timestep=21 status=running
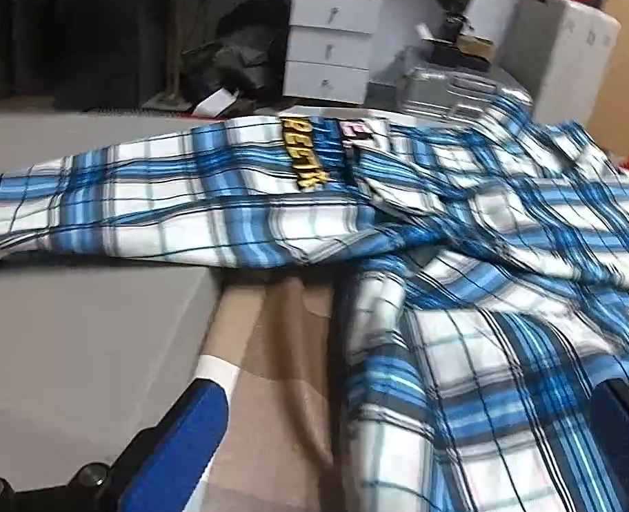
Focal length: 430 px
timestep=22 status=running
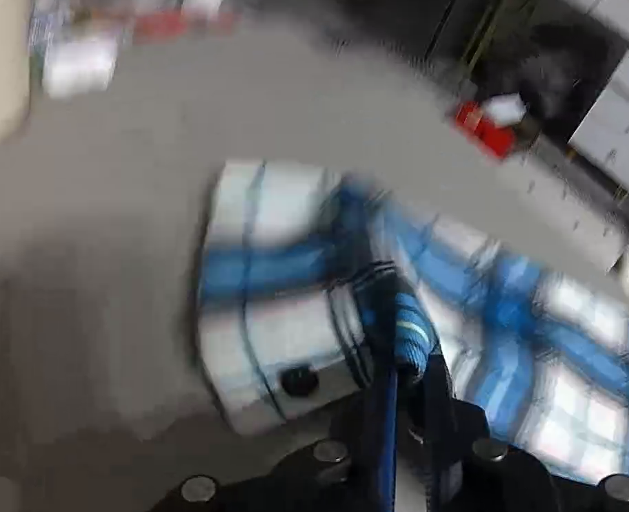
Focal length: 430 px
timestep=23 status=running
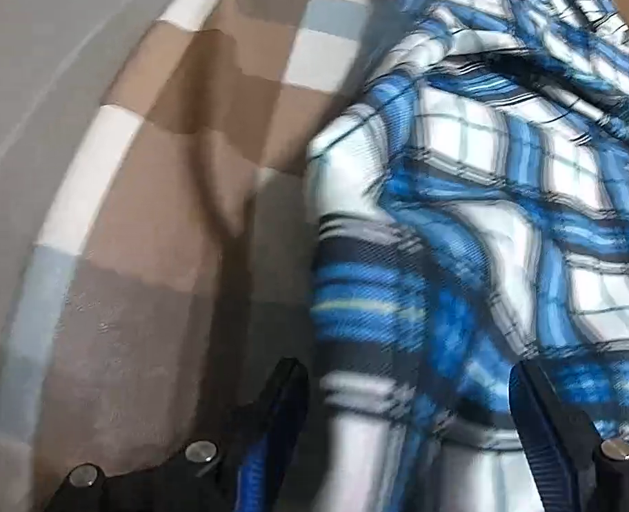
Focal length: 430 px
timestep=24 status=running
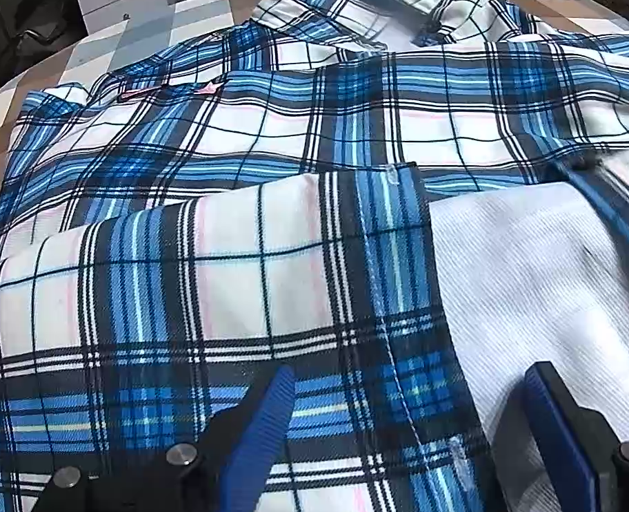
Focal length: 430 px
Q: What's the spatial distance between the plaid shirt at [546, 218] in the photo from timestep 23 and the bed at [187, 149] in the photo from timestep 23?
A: It comes to 0.172 meters.
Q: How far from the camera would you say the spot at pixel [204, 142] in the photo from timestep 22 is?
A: Looks like 0.204 meters.
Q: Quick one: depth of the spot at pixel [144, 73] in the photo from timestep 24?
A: 0.277 meters.
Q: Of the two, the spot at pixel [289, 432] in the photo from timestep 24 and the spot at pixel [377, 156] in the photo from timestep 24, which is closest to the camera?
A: Should be the spot at pixel [289, 432] in the photo from timestep 24.
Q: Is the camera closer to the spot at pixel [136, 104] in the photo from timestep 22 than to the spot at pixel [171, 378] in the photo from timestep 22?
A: No
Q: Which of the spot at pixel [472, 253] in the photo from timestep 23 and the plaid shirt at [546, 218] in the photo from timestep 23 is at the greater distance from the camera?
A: I think the plaid shirt at [546, 218] in the photo from timestep 23.
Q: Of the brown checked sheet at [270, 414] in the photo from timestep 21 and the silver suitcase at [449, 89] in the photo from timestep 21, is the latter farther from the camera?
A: Yes
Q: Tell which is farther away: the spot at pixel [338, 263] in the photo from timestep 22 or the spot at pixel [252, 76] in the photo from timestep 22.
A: That's the spot at pixel [252, 76] in the photo from timestep 22.
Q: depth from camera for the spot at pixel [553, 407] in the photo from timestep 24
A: I'd say 0.082 meters.
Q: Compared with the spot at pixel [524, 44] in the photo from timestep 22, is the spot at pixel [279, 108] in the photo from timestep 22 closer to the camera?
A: Yes
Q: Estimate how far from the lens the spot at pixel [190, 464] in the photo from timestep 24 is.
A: That's 0.076 meters.
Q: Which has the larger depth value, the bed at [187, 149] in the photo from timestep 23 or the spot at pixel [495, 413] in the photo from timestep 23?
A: The farther one is the bed at [187, 149] in the photo from timestep 23.
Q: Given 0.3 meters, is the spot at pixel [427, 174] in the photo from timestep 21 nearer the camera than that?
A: No
